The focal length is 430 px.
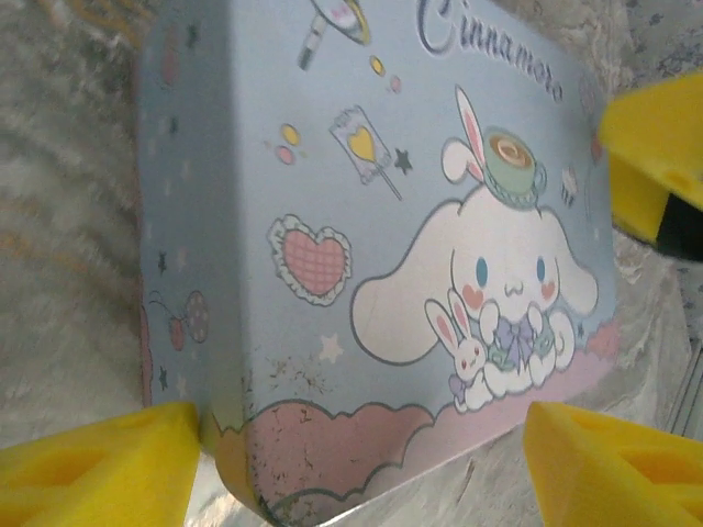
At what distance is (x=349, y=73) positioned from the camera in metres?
0.092

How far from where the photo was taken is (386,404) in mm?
91

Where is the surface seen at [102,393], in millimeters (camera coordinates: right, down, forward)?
(-73, 37, 122)

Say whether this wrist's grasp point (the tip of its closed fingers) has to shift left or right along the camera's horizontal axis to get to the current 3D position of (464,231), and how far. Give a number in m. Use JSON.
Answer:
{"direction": "right", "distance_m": 0.027}

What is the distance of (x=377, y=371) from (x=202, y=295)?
1.53 inches

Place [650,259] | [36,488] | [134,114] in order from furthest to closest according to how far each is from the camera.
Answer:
1. [650,259]
2. [134,114]
3. [36,488]

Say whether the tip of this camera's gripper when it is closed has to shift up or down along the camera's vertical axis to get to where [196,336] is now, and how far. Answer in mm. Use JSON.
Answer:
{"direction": "up", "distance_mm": 20}

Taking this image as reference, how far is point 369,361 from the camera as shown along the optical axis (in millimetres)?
89

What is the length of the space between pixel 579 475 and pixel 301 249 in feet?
0.203

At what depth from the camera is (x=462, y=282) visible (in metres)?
0.112

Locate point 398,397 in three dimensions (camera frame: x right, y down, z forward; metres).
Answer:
(0.009, 0.029, 0.094)

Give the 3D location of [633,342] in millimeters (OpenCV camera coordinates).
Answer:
(268, 75, 413)

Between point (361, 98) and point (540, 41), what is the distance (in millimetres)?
98

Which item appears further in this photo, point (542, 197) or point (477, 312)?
point (542, 197)

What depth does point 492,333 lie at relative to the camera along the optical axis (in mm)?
119

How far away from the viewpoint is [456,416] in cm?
10.6

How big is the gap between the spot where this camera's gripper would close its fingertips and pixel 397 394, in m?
0.010

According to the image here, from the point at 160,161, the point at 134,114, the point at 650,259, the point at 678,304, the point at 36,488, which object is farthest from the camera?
the point at 678,304

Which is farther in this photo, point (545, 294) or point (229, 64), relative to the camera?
point (545, 294)

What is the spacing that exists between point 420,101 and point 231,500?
0.138 meters

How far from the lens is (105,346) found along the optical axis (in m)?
0.123

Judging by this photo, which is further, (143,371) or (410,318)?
(143,371)

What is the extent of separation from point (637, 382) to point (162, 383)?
1.487 ft

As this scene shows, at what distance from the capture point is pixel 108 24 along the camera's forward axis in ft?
0.423

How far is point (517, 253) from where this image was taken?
0.132 metres

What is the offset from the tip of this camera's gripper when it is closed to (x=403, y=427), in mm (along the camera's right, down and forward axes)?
(9, 1, 1)

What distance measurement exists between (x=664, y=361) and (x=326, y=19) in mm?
547
